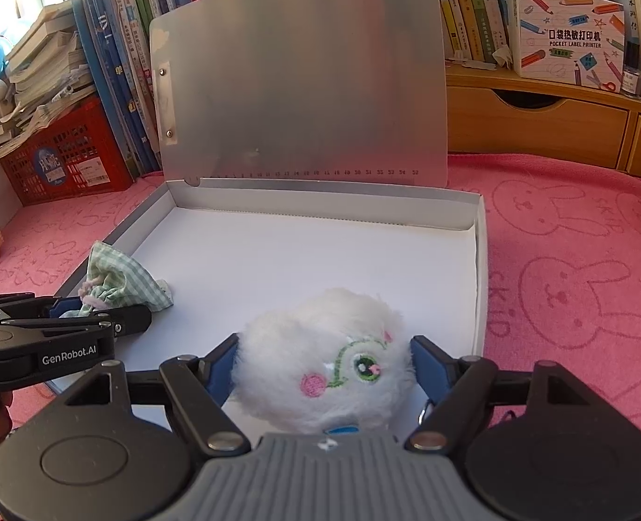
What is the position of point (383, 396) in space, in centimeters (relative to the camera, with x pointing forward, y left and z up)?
(11.0, -2.1, -4.6)

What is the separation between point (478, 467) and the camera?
47 mm

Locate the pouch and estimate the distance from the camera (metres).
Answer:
[122, 282], 0.202 metres

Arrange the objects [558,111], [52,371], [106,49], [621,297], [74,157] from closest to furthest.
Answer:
[52,371] < [621,297] < [558,111] < [106,49] < [74,157]

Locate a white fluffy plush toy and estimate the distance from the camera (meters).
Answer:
(328, 362), 0.109 meters

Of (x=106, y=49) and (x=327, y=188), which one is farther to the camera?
(x=106, y=49)

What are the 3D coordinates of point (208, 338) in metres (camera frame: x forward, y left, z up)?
(0.211, 0.072, -0.050)

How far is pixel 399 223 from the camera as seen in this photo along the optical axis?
25.1cm

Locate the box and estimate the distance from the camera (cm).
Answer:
(286, 240), 26.6 cm

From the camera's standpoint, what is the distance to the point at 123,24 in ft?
0.98

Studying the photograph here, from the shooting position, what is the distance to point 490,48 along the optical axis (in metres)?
0.28

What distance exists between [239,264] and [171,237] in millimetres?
92

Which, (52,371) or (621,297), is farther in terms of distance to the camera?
(621,297)

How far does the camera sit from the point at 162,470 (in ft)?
0.15

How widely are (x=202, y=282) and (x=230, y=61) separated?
221 millimetres

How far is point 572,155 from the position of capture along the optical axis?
0.27 metres

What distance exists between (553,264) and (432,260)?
90 millimetres

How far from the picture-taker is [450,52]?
29.6 cm

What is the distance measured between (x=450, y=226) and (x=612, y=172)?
20.9 centimetres

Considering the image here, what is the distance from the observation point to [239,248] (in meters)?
0.27
